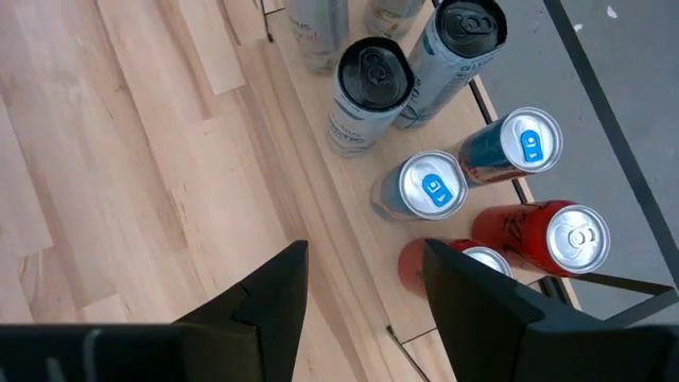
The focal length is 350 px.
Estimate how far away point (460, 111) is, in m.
0.409
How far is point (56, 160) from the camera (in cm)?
40.5
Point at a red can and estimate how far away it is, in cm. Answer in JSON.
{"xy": [411, 258], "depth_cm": 34.4}
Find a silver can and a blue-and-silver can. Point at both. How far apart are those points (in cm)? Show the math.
Silver can: pixel (418, 192), depth ≈ 25.6 cm
Blue-and-silver can: pixel (512, 149), depth ≈ 26.8 cm
Offset in the image plane ≈ 8.4 cm
Depth offset = 26.8 − 25.6 = 1.2 cm
Straight-line distance = √(offset in the image plane² + depth offset²) = √(8.4² + 1.2²) = 8.5 cm
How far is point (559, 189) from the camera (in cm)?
133.2
